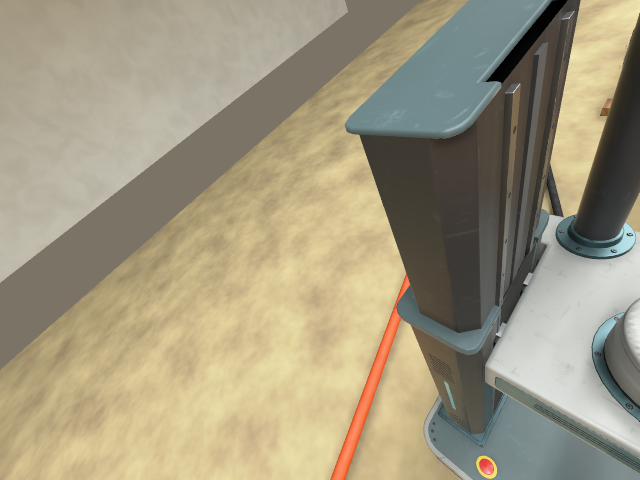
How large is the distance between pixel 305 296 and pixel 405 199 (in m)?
1.521

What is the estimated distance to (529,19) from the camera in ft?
0.645

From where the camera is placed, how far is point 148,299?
7.652ft

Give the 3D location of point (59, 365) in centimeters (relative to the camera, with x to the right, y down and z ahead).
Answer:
(-208.2, 100.3, 223.8)

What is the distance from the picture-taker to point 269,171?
2.961m

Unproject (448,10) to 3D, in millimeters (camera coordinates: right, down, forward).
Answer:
(1821, -3252, 3966)

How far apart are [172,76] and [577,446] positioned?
6223mm

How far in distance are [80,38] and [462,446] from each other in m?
6.060

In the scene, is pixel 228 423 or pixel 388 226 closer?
pixel 228 423

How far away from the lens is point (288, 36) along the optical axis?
237.43 inches

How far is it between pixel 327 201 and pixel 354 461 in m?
1.621

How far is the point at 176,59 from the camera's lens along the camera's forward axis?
481.8 centimetres

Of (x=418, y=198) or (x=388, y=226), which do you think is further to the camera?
(x=388, y=226)

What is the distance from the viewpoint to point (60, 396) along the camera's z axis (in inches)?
78.47

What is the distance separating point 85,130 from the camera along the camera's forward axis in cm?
431.1

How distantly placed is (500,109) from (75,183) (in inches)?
230.90

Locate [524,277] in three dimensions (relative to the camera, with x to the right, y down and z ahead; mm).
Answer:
(306, 56, 419)

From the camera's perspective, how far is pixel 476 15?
0.238 m

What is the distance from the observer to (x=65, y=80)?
4012 millimetres

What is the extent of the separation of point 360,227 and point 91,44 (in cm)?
504.8

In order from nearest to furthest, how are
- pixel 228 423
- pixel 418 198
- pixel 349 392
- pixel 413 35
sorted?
pixel 418 198, pixel 349 392, pixel 228 423, pixel 413 35

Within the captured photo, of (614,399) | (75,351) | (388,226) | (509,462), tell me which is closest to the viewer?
(614,399)
